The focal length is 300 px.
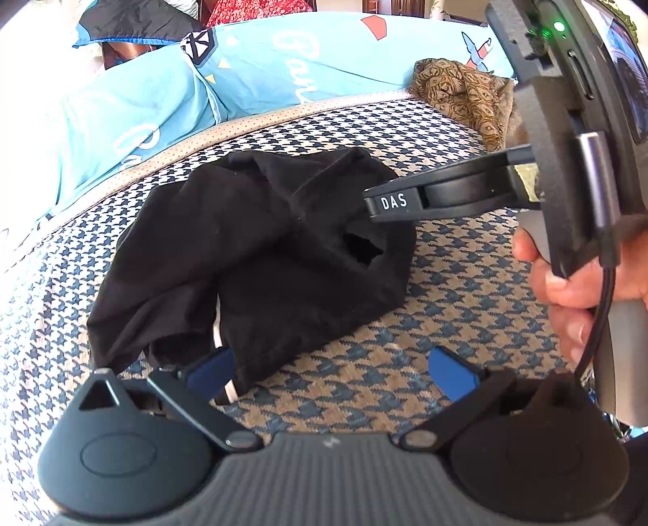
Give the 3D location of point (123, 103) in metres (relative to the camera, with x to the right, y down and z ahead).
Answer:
(-0.303, -0.255, 0.305)

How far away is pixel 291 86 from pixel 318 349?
0.441m

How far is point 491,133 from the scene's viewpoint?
36.3cm

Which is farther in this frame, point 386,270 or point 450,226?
point 450,226

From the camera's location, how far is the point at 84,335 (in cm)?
21.0

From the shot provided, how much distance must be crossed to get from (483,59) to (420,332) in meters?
0.876

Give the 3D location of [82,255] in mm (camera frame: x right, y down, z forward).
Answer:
(-296, -28, 268)

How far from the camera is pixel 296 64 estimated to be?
416 millimetres

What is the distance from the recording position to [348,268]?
214 millimetres

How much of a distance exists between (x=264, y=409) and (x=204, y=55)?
473 millimetres

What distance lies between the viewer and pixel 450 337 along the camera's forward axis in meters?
0.203

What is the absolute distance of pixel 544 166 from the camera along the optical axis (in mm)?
69

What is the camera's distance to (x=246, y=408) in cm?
18.0

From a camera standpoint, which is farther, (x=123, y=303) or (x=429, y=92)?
(x=429, y=92)

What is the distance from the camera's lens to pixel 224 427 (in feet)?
0.208

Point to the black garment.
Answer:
(259, 251)

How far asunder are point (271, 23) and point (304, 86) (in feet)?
0.447

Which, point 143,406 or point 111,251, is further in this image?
point 111,251
